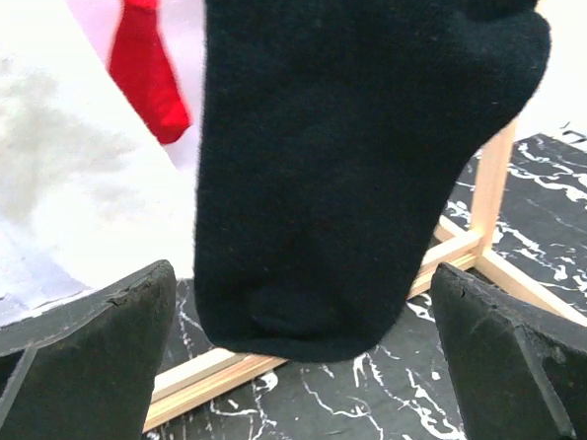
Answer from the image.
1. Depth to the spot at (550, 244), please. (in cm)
Approx. 45.2 centimeters
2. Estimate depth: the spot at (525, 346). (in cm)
Approx. 8.3 centimeters
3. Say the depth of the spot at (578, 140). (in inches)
Approx. 25.6 inches
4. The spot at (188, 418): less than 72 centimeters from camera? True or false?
True
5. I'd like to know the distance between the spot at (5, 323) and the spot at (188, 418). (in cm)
Approx. 25.0 centimeters
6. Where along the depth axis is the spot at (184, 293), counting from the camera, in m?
Approx. 0.460 meters
